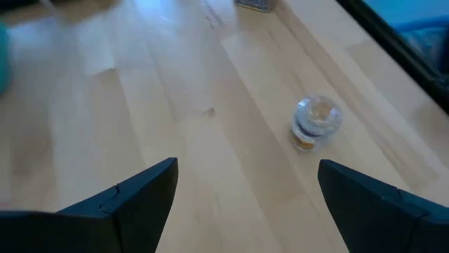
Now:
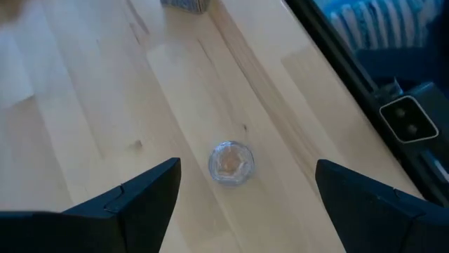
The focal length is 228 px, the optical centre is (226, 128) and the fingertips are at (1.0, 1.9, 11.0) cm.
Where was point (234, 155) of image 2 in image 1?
[325, 104]
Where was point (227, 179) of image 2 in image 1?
[318, 126]
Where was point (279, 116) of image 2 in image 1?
[347, 94]
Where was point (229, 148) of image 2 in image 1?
[319, 99]
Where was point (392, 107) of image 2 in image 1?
out of view
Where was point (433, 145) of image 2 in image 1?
out of view
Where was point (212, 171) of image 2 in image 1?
[300, 123]
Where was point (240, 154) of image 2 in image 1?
[331, 103]
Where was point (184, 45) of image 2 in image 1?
[254, 34]
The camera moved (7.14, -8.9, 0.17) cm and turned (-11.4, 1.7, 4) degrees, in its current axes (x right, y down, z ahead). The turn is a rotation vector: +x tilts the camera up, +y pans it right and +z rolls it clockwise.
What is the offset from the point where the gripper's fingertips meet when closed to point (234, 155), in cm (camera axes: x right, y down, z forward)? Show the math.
Same point in image 1: (325, 104)
Lens distortion: small
Without the rotation = (325, 104) rotated by (11.4, -1.7, -4) degrees = (318, 50)
Shift in y = 50 - 155 = -105 px
Pixels from centre = 50 - 128 = -78 px
Depth = (focal length · move down - pixels from centre · move ahead) / shift = (228 · (-8.9) - (-78) · 0.17) / (-105) = (-2029.2 - (-13.26)) / (-105) = -2015.94 / (-105) = 19.2 cm
Right of the camera = (x - centre x) · depth / focal length = (234 - 226) · 19.2 / 228 = 0.7 cm
Down from the camera = (y - centre y) · depth / focal length = (155 - 128) · 19.2 / 228 = 2.3 cm
From the fingertips = (right, down, depth) - fingertips = (0.7, 2.3, 19.2) - (1.0, 1.9, 11.0) = (-0.3, 0.4, 8.2) cm
Between the fingers? no
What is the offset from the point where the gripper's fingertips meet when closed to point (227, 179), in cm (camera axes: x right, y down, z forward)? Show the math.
Same point in image 1: (318, 126)
Lens distortion: small
Without the rotation = (318, 126) rotated by (11.4, -1.7, -4) degrees = (310, 74)
Shift in y = 74 - 179 = -105 px
Pixels from centre = 74 - 128 = -54 px
Depth = (focal length · move down - pixels from centre · move ahead) / shift = (228 · (-8.9) - (-54) · 0.17) / (-105) = (-2029.2 - (-9.18)) / (-105) = -2020.02 / (-105) = 19.2 cm
Right of the camera = (x - centre x) · depth / focal length = (227 - 226) · 19.2 / 228 = 0.1 cm
Down from the camera = (y - centre y) · depth / focal length = (179 - 128) · 19.2 / 228 = 4.3 cm
From the fingertips = (right, down, depth) - fingertips = (0.1, 4.3, 19.2) - (1.0, 1.9, 11.0) = (-0.9, 2.4, 8.2) cm
Between the fingers? no
